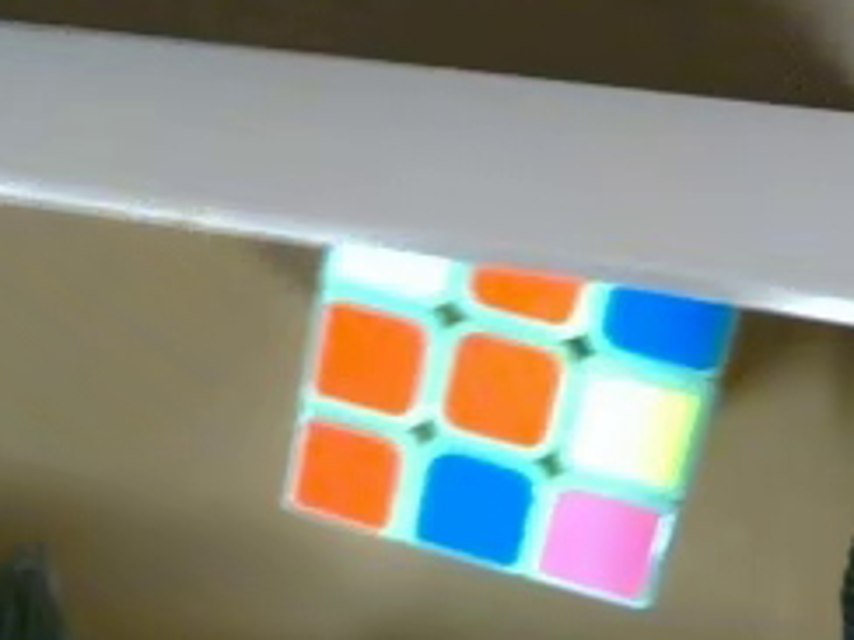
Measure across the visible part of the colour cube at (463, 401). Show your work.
Real size ~ 6.0 cm
Opposite edges: (308, 363), (692, 459)
Size in the image = sqrt((692 - 308)**2 + (459 - 363)**2) = 396 px
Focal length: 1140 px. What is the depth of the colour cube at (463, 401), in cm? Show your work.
Depth = focal length * real size / size in the image = 1140 * 6.0 / 396 = 17.3 cm
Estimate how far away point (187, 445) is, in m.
0.241
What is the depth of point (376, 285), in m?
0.174
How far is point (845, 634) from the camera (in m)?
0.079
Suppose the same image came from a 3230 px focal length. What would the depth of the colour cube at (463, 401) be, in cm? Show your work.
Depth = focal length * real size / size in the image = 3230 * 6.0 / 396 = 48.9 cm
